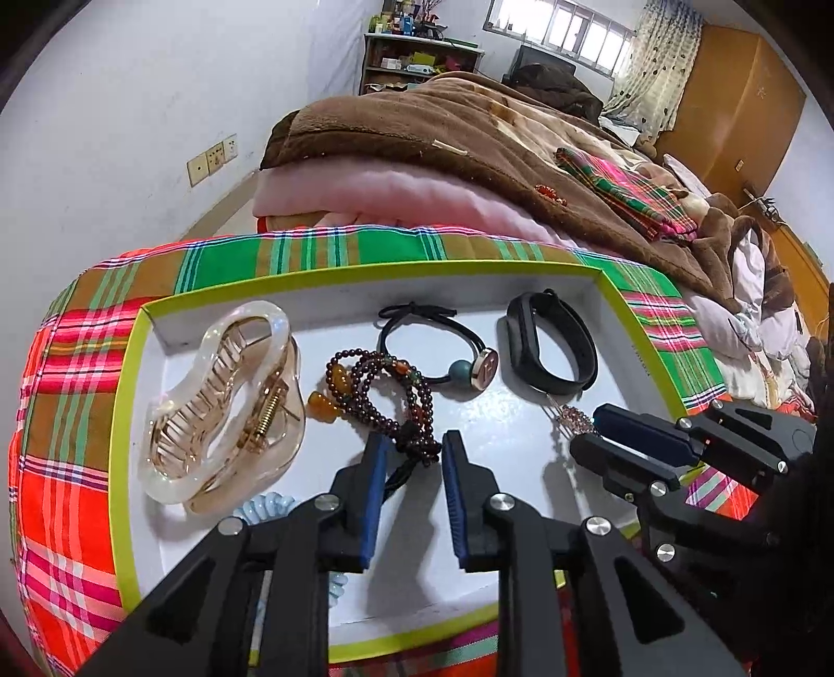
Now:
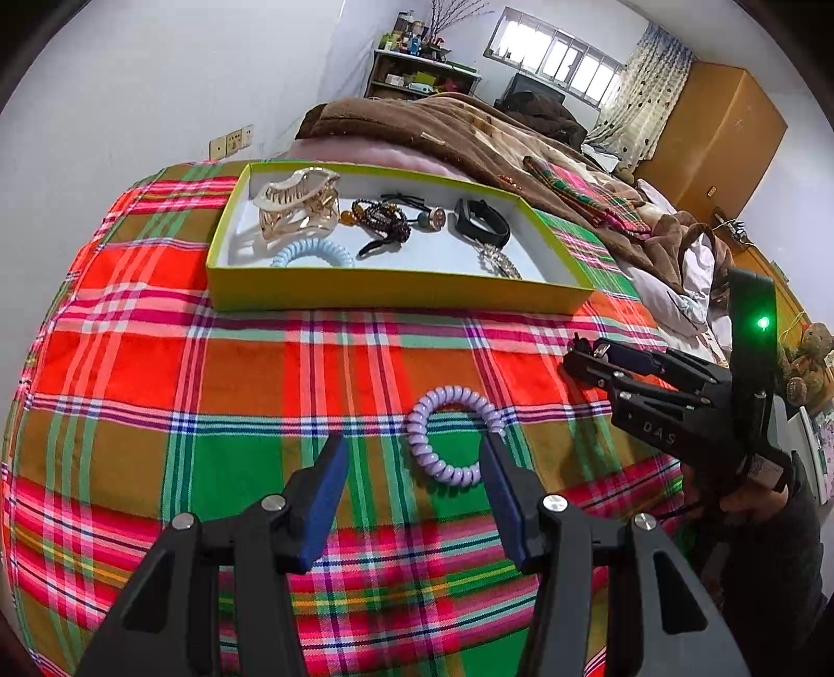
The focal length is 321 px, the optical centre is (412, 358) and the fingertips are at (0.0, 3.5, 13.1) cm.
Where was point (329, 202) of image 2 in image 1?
[278, 404]
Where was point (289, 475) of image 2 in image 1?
out of view
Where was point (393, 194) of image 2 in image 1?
[401, 305]
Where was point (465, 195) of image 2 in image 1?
[520, 284]
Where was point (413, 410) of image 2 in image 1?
out of view
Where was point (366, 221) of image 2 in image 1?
[356, 409]
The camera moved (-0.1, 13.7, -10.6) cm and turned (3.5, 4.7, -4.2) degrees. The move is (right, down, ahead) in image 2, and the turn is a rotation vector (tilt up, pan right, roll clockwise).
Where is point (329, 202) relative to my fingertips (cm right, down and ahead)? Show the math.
Same point in image 1: (278, 404)
Lens distortion: too large to triangulate
Depth ≈ 21.3 cm
Right of the camera ≈ -6.1 cm
Down from the camera ≈ -11.6 cm
Offset = (right, down, depth) − fingertips = (-6.1, -11.6, 21.3) − (0.0, 3.5, 13.1) = (-6.1, -15.1, 8.2) cm
If I closed now, would that point be between the fingertips? no
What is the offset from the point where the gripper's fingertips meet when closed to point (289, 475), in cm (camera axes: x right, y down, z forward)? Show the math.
Same point in image 1: out of view, so can't triangulate
Depth ≈ 12.3 cm
Right of the camera ≈ -5.2 cm
Down from the camera ≈ 5.0 cm
Offset = (right, down, depth) − fingertips = (-5.2, 5.0, 12.3) − (0.0, 3.5, 13.1) = (-5.2, 1.5, -0.8) cm
If I closed now, would that point be between the fingertips? no
